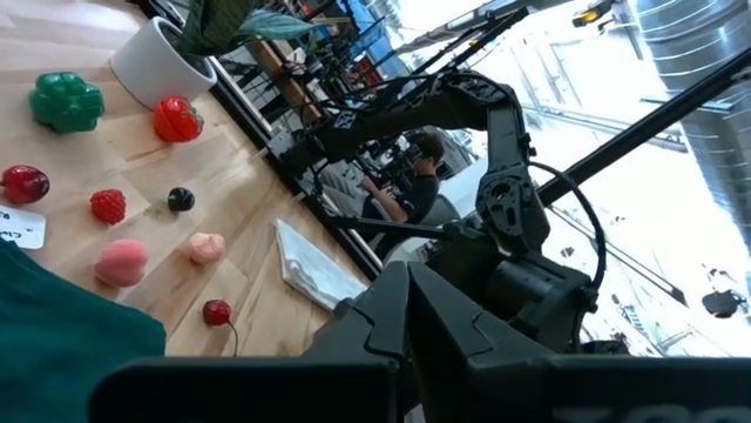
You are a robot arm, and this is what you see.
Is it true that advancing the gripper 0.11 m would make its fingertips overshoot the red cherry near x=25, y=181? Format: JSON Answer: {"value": false}
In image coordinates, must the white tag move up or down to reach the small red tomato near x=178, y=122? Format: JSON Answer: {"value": "up"}
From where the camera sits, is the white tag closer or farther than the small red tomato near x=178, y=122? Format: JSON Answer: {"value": "closer"}
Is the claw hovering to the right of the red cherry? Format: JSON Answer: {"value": true}
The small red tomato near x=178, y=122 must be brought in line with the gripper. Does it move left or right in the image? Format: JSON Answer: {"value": "right"}
